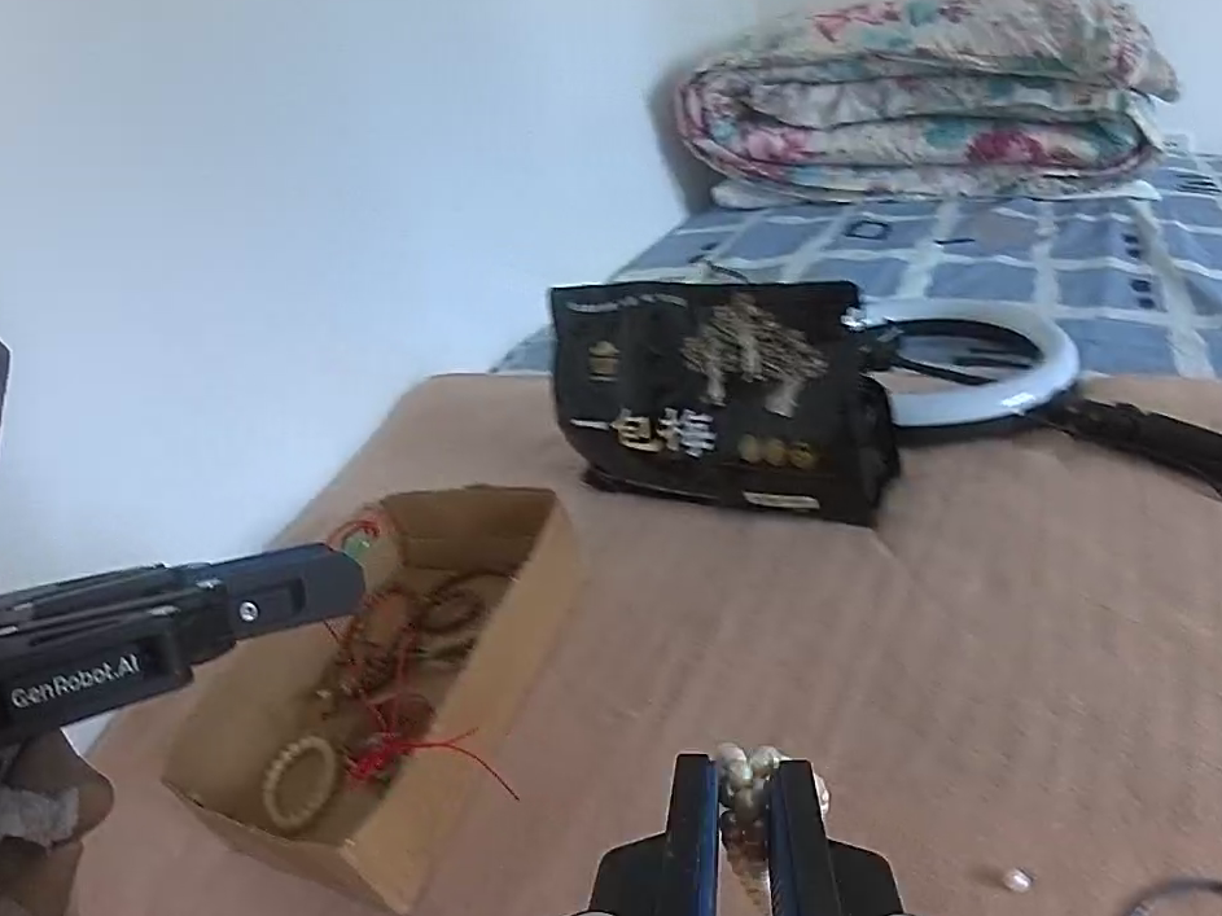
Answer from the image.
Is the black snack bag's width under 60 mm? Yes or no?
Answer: No.
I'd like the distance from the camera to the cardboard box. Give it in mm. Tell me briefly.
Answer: Roughly 311 mm.
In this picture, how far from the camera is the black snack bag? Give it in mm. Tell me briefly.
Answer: Depth: 507 mm.
